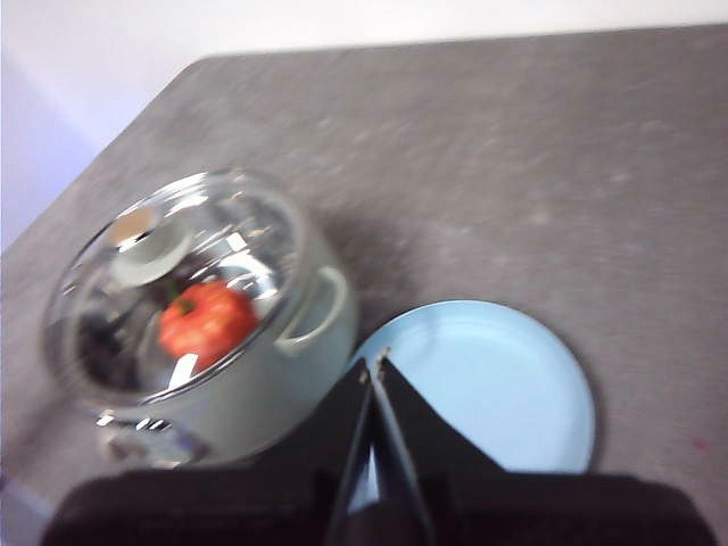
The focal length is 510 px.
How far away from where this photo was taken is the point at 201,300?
442mm

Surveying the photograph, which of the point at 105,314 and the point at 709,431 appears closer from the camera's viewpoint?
the point at 709,431

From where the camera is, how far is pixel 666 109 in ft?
1.80

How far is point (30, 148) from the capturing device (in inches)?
56.34

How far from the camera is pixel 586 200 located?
0.51m

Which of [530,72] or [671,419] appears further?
[530,72]

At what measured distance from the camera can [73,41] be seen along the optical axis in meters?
1.19

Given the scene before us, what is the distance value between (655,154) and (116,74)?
3.919 feet

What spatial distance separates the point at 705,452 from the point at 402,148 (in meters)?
0.46

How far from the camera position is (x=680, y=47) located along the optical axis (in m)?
0.60

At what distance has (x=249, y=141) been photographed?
78.0 centimetres

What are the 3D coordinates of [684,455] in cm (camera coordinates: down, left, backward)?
(12.6, -21.3, -35.2)

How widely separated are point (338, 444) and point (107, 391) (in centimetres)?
35.7

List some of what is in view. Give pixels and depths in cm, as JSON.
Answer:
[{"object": "orange pumpkin", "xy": [204, 321], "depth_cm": 42.9}, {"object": "plate", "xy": [501, 375], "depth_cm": 42.5}]

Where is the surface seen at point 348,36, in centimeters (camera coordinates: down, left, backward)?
(-39.4, 4.1, -86.3)

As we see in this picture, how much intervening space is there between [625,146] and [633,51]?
173 mm

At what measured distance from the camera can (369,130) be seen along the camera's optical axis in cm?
70.1

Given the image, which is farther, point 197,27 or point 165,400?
point 197,27
